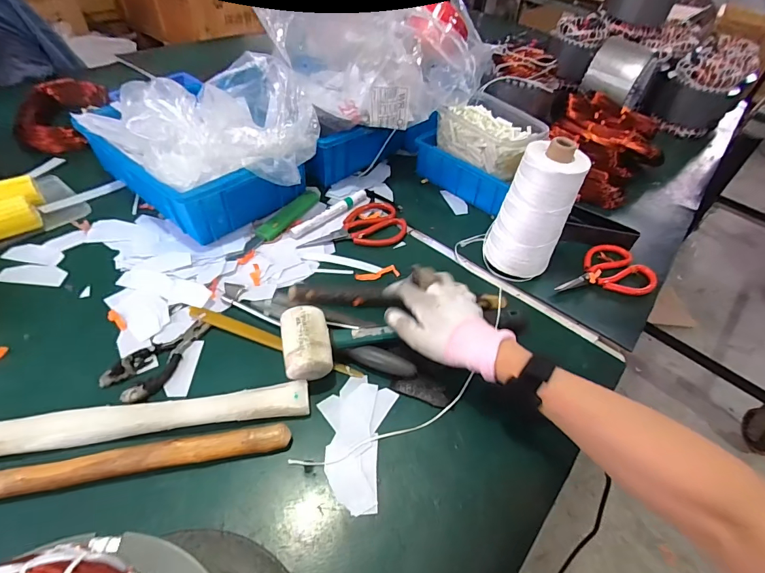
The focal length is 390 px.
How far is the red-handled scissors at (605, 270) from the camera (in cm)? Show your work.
Opposite edges: (556, 286), (653, 290)
Physical size across the line of sight ~ 13.9 cm
Size in pixels = sqrt((653 - 556)**2 + (290 - 286)**2) = 97 px
Depth = focal length * physical size / size in pixels = 390 * 13.9 / 97 = 55.9 cm
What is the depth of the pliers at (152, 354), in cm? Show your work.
Opposite edges: (120, 394), (210, 327)
Physical size across the line of sight ~ 12.0 cm
Size in pixels = sqrt((210 - 120)**2 + (394 - 327)**2) = 112 px
Depth = focal length * physical size / size in pixels = 390 * 12.0 / 112 = 41.8 cm
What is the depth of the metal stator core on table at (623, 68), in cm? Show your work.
Opposite edges: (592, 60), (648, 84)
Physical size across the line of sight ~ 13.0 cm
Size in pixels = sqrt((648 - 592)**2 + (84 - 60)**2) = 61 px
Depth = focal length * physical size / size in pixels = 390 * 13.0 / 61 = 83.1 cm
